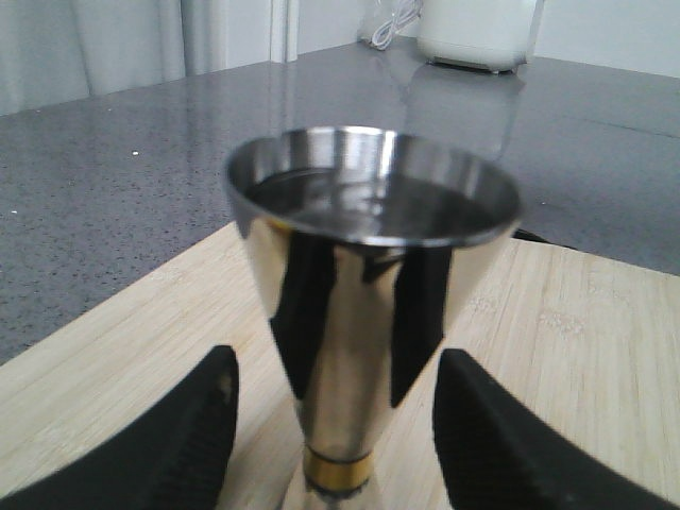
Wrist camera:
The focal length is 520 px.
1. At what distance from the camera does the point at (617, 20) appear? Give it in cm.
Roughly 111.6 cm
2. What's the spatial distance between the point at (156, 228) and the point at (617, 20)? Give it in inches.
Roughly 44.9 in
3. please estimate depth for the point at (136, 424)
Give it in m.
Roughly 0.080 m
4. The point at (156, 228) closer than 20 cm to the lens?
Nope
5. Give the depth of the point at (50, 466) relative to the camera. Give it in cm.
Roughly 16.2 cm
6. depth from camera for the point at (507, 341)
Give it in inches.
Roughly 9.3 in
